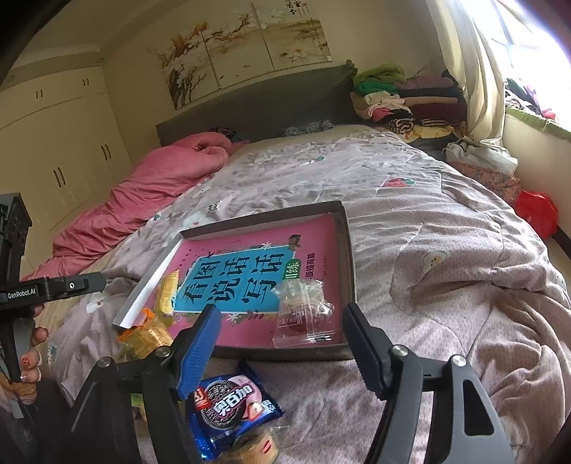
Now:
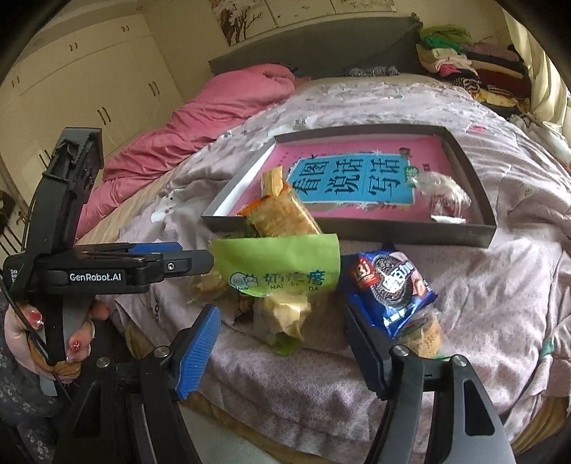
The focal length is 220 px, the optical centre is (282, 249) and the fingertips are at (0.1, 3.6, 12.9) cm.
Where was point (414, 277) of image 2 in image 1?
[250, 401]
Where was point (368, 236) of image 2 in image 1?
[226, 354]
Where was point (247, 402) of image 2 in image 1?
out of view
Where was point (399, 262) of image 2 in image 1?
[236, 386]
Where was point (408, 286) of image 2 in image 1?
[240, 409]
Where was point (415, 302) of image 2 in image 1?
[243, 424]
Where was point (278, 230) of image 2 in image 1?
[144, 356]
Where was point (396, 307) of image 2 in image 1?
[222, 428]
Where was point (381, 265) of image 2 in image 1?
[215, 391]
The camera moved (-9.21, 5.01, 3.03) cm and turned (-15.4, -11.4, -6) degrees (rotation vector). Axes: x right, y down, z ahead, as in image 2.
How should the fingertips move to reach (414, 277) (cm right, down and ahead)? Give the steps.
Match in image 1: (250, 401)
Lens distortion: too large to triangulate
Depth by eye ≈ 12.7 cm
Right of the camera ≈ 8.8 cm
Down from the camera ≈ 1.9 cm
Offset = (right, down, depth) − fingertips = (8.8, 1.9, 12.7) − (0.1, 3.6, 12.9) = (8.7, -1.7, -0.2) cm
Would closing now pinch that exact spot? no
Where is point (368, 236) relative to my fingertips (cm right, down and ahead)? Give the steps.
Match in image 1: (226, 354)
Lens distortion: too large to triangulate
Depth by eye ≈ 16.9 cm
Right of the camera ≈ 7.0 cm
Down from the camera ≈ -1.1 cm
Offset = (right, down, depth) − fingertips = (7.0, -1.1, 16.9) − (0.1, 3.6, 12.9) = (6.9, -4.7, 4.0) cm
Would closing now pinch that exact spot? no
